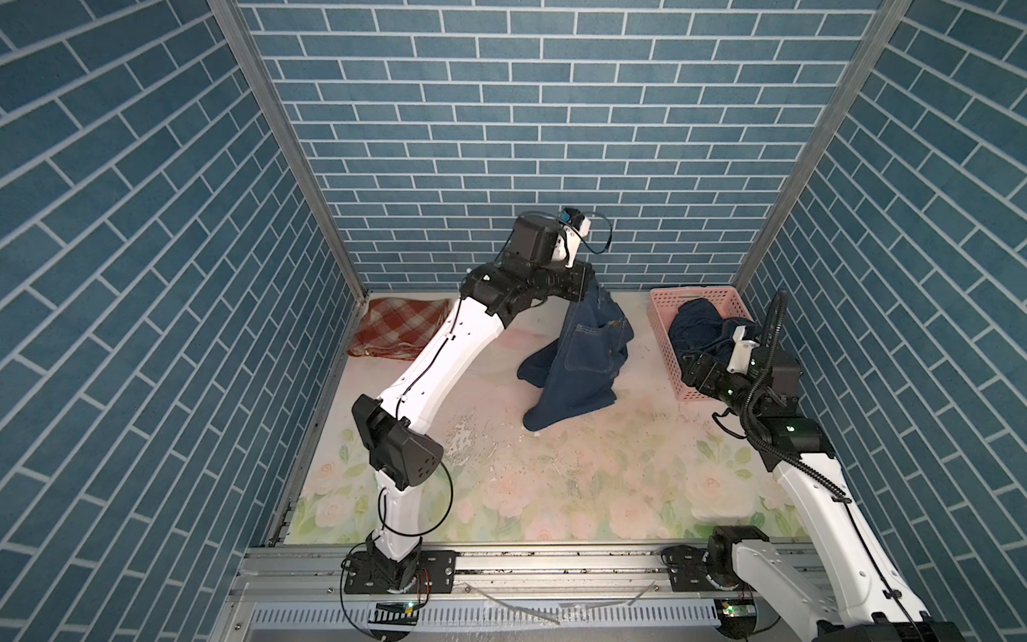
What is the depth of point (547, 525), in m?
0.813
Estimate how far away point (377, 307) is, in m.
1.132
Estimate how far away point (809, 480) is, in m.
0.484
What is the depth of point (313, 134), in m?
0.899
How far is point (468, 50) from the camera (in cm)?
77.5
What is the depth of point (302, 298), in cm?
97.5
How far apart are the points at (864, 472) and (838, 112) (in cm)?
75.7
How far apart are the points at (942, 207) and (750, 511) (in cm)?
65.0
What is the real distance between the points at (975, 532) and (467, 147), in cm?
114.9
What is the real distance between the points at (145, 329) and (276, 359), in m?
0.302
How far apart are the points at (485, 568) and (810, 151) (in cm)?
115.2
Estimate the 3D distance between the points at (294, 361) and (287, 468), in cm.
24.7
